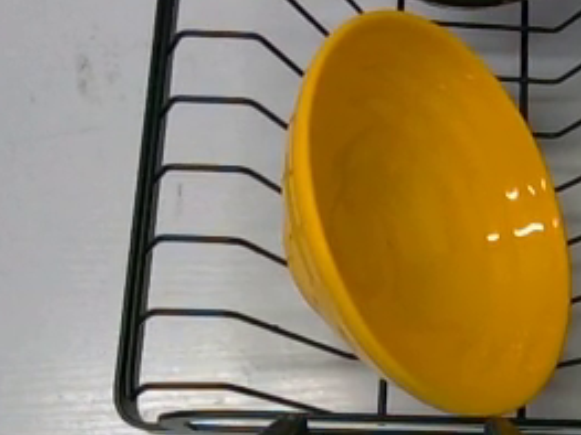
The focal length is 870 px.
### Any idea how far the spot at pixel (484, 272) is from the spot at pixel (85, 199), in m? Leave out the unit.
0.214

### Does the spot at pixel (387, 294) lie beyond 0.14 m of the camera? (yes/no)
yes

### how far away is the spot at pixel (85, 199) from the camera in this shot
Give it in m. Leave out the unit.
0.426

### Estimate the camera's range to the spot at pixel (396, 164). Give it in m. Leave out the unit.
0.276

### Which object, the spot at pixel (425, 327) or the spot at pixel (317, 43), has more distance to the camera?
spot at pixel (317, 43)

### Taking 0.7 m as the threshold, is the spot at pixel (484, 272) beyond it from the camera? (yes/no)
no

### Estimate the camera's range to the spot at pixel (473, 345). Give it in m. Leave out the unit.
0.268

